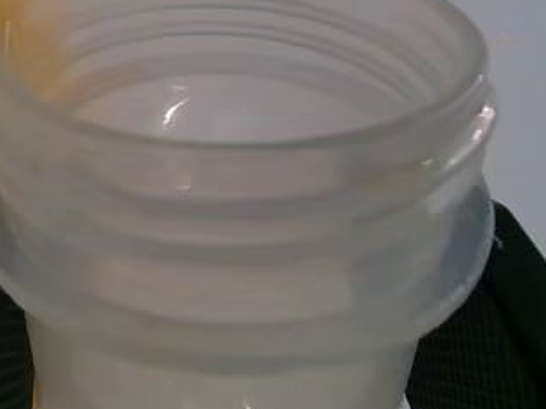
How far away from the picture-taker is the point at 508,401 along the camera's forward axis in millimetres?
73

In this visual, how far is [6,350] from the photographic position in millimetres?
66

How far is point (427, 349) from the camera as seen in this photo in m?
0.081

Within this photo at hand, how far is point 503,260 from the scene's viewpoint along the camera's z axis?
0.249 ft

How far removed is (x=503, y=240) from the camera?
7.8 cm

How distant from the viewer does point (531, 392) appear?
0.070 metres

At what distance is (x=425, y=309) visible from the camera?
7.4cm

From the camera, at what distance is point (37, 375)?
0.076 m
